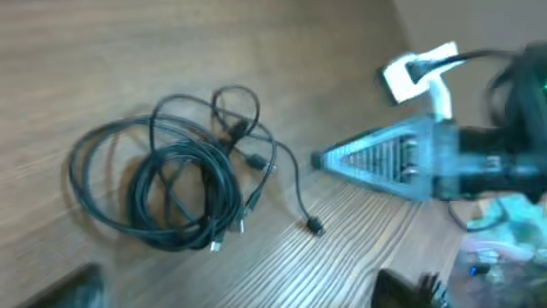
### Check if the point at (271, 53) is closer to camera than the point at (397, 136).
no

### Which has the lower depth value, the point at (272, 48) or the point at (494, 25)?
the point at (272, 48)

### The point at (291, 155) is how far from the camera? A rough figure will do. Spell it out.
eighteen inches

### Compare the depth of the point at (439, 207) and the point at (371, 198). Which is farther?
the point at (439, 207)

### how far is it the point at (271, 53) to the point at (291, 155)
A rough figure will do. Spell it out.
five inches

### What is the Euclidean distance between the point at (494, 25) and the point at (371, 198)? A rough figure will do. Spell it out.
twenty inches

### Find the real distance, not the image one, between the point at (439, 207) and the point at (272, 48). A rough figure will do. Spell it out.
nineteen inches

